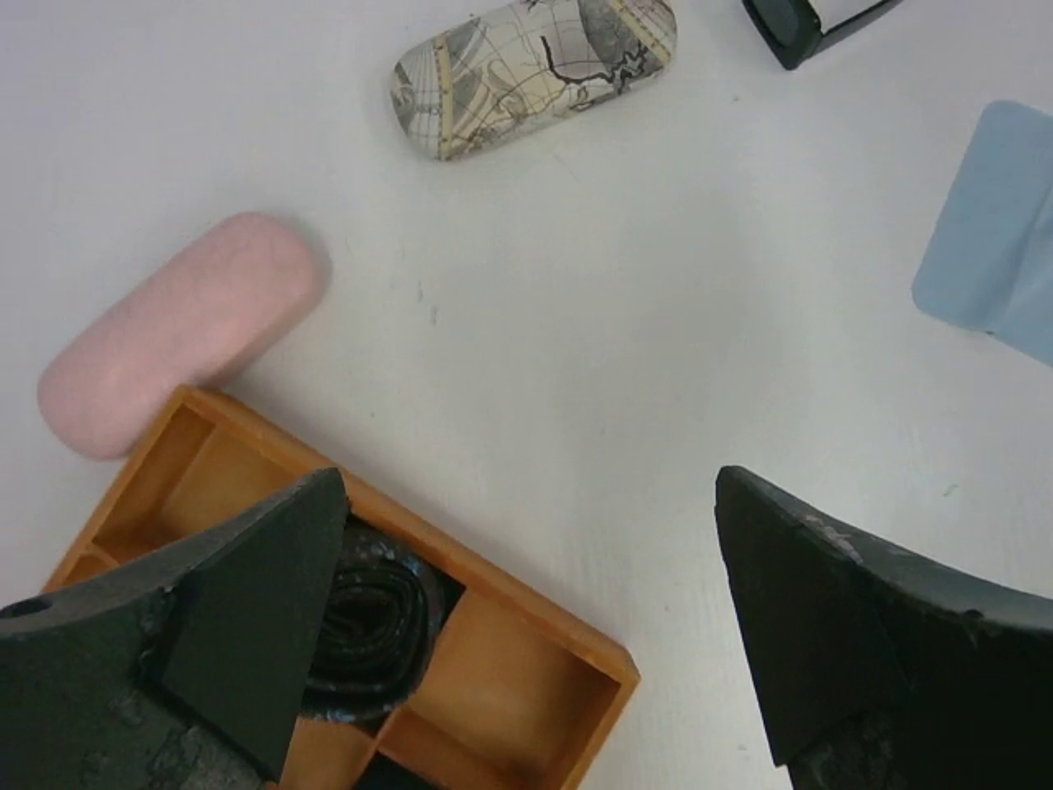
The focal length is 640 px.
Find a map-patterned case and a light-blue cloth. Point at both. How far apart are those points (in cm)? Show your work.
Map-patterned case: pixel (535, 61), depth ≈ 33.2 cm
Light-blue cloth: pixel (984, 275), depth ≈ 35.4 cm
Difference in the image plane ≈ 27.2 cm
Depth difference = 35.4 - 33.2 = 2.2 cm
Straight-line distance = sqrt(difference in the image plane^2 + depth difference^2) = sqrt(27.2^2 + 2.2^2) = 27.3 cm
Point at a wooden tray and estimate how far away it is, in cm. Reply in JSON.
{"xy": [524, 692], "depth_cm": 33.6}
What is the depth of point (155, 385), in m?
0.320
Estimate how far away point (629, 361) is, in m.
0.353
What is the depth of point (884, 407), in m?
0.349
